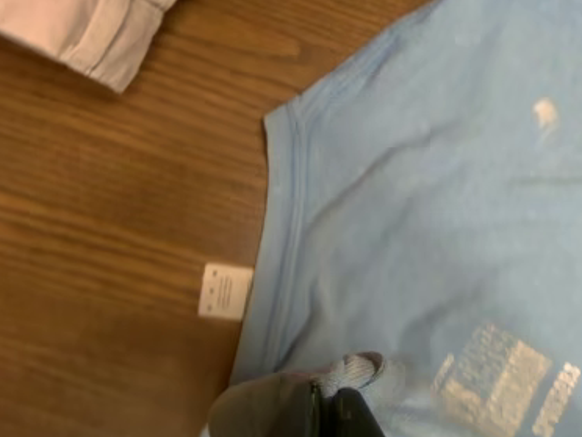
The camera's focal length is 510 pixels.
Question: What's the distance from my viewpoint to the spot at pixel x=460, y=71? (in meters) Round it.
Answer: It's 0.28 meters away.

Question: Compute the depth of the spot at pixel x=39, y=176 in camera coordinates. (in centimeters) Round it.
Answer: Roughly 26 centimeters.

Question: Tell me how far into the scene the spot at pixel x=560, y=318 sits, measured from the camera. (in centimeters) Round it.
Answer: About 28 centimeters.

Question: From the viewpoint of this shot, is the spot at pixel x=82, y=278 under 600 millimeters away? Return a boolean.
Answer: True

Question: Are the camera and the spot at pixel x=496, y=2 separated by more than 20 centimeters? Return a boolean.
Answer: True

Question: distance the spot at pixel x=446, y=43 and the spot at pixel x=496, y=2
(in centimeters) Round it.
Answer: Roughly 4 centimeters.

